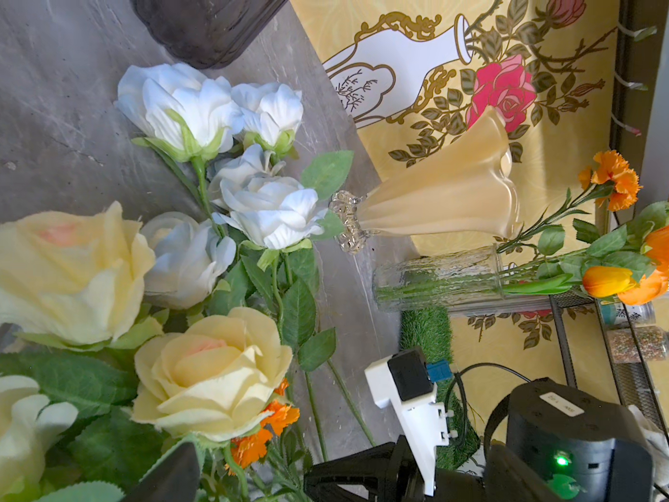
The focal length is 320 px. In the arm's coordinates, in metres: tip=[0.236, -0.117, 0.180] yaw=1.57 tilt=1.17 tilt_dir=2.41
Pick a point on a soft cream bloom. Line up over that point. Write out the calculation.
Soft cream bloom: pixel (51, 272)
Spot straight below the gripper: (122, 429)
Gap right in the image ≈ -0.050 m
Gap up in the image ≈ 0.059 m
Image right, in the arm's axes = (cos(yaw), sin(yaw)) = (cos(1.57), sin(1.57)) = (0.001, 1.000)
Image up, in the arm's axes = (-sin(yaw), cos(yaw)) = (-1.000, 0.001)
Move = gap right × image right + gap up × image up = -0.050 × (0.001, 1.000) + 0.059 × (-1.000, 0.001) = (-0.059, -0.050) m
Target = tip + move = (0.236, -0.117) + (-0.059, -0.050) = (0.177, -0.167) m
Length of the move = √((-0.059)² + (-0.050)²) = 0.077 m
Lined up before the move (within 0.02 m)? 0.077 ≥ 0.02, so no
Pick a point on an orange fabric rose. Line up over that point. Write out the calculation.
Orange fabric rose: pixel (608, 280)
Spot straight below the gripper: (122, 429)
Gap right in the image ≈ 0.362 m
Gap up in the image ≈ 0.119 m
Image right, in the arm's axes = (cos(yaw), sin(yaw)) = (cos(1.57), sin(1.57)) = (0.001, 1.000)
Image up, in the arm's axes = (-sin(yaw), cos(yaw)) = (-1.000, 0.001)
Move = gap right × image right + gap up × image up = 0.362 × (0.001, 1.000) + 0.119 × (-1.000, 0.001) = (-0.119, 0.362) m
Target = tip + move = (0.236, -0.117) + (-0.119, 0.362) = (0.117, 0.245) m
Length of the move = √((-0.119)² + 0.362²) = 0.381 m
Lined up before the move (within 0.02 m)? 0.381 ≥ 0.02, so no
